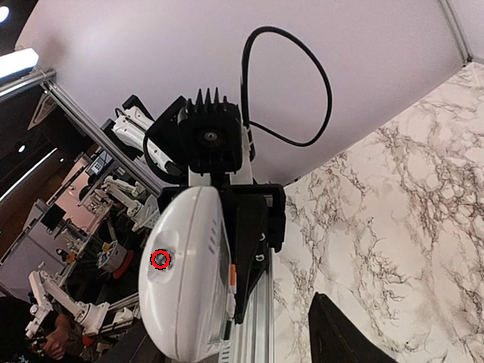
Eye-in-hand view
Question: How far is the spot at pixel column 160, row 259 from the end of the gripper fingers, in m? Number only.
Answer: 0.047

